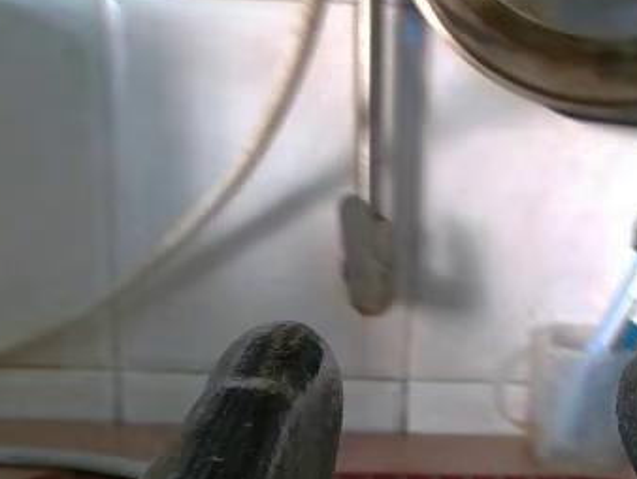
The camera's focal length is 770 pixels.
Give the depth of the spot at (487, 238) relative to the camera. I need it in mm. 471 millimeters
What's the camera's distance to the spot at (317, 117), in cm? 46.9 centimeters
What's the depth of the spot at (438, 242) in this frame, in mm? 474 millimeters
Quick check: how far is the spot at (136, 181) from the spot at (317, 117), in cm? 11.7 centimeters
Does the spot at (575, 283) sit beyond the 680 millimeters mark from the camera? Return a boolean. False
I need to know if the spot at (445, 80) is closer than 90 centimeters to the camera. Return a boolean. True
